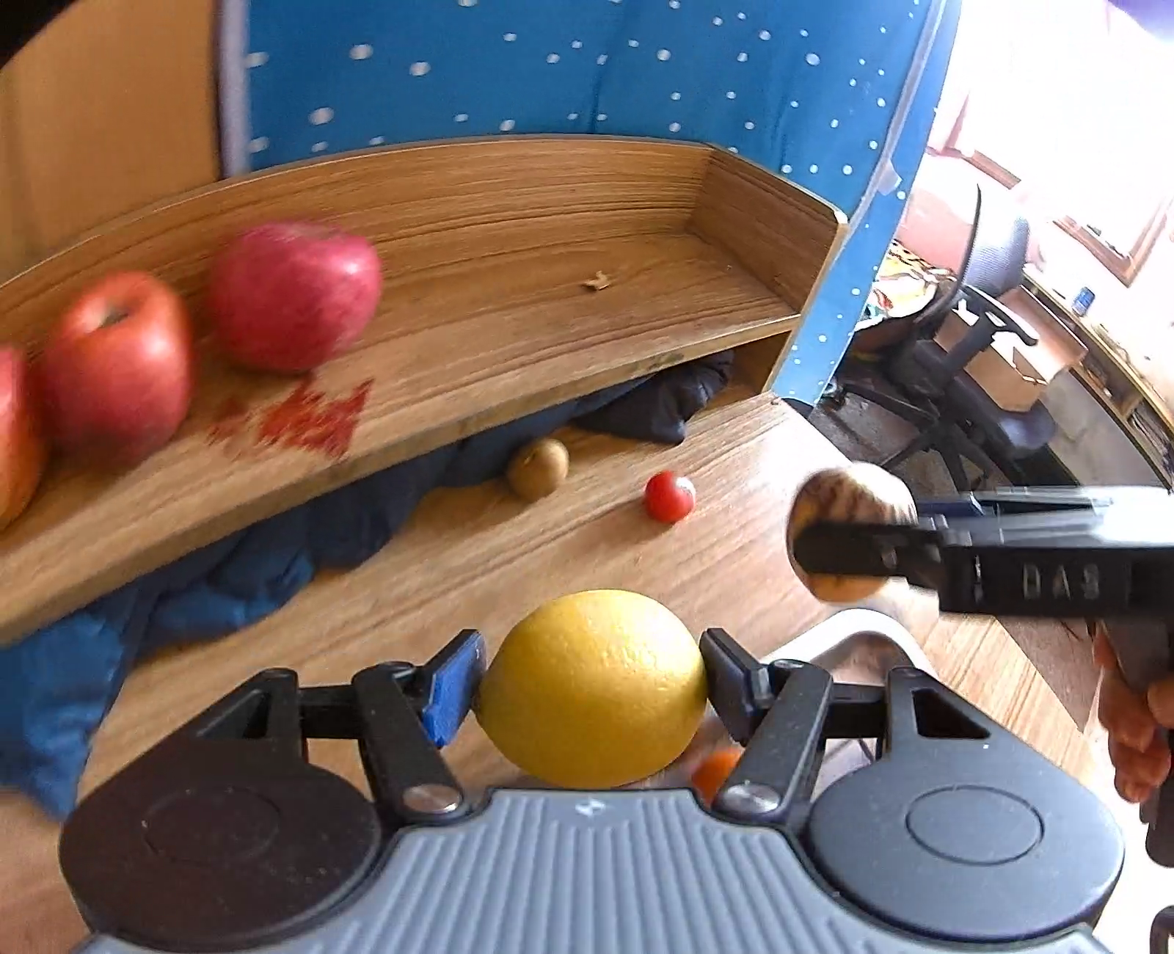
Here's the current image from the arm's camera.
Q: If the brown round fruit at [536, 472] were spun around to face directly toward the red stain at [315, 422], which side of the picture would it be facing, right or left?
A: left
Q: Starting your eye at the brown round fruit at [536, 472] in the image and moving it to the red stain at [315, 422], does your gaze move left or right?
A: left
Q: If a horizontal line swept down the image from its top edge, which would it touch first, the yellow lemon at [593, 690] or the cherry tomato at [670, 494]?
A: the cherry tomato
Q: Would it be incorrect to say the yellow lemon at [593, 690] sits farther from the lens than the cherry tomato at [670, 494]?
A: yes
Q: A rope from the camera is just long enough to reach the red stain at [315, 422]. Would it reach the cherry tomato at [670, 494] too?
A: no
